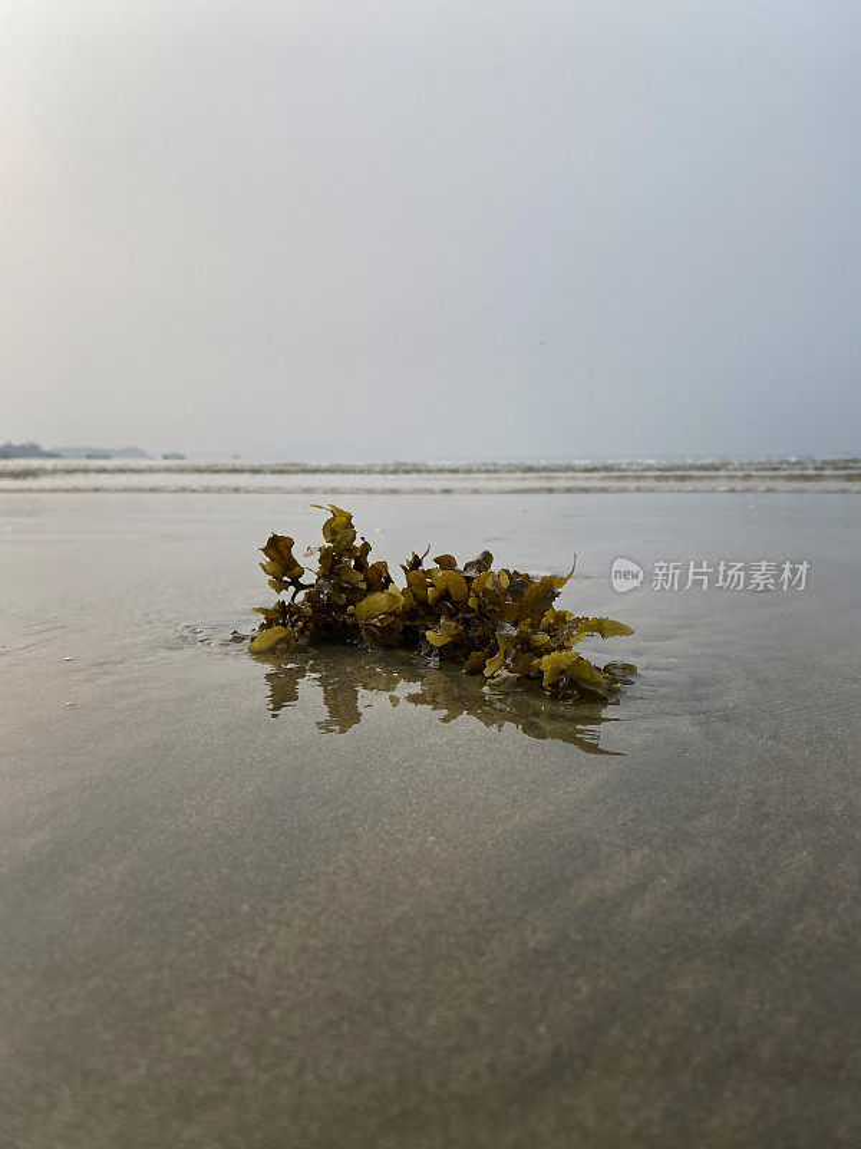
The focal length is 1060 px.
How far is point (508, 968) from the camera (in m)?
0.338
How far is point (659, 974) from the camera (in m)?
0.337
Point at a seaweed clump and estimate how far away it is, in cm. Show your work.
Position in the image: (434, 613)
Edges: (261, 568), (632, 668)
Size in pixels = √((632 − 261)² + (668 − 568)²) = 384 px
Actual size ≈ 23.0 cm
Distance = focal length × actual size / size in pixels = 1060 × 23.0 / 384 = 63.5 cm
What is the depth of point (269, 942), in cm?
34.9
